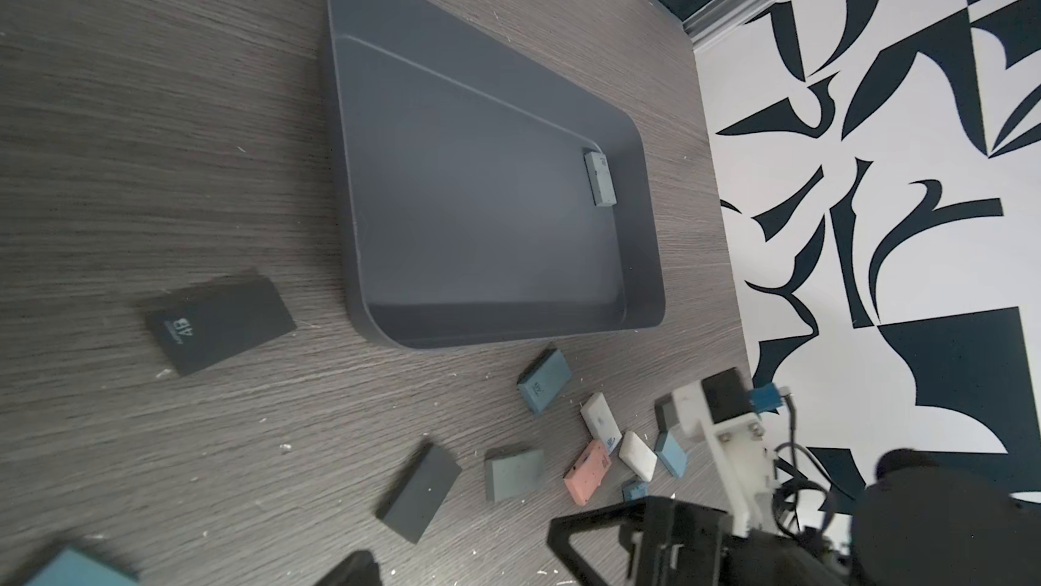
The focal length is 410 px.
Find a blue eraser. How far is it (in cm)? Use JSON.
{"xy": [547, 376], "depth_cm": 31.0}
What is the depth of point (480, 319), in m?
0.280
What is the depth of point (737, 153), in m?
0.668
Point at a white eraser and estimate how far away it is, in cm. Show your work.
Location: (596, 412)
Edges: (589, 399), (613, 450)
Span in the image = √((613 − 589)² + (450 − 399)²) = 56 px
Actual span ≈ 4.9 cm
Depth = focal length × actual span / span in the image = 410 × 4.9 / 56 = 35.9 cm
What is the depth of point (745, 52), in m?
0.645
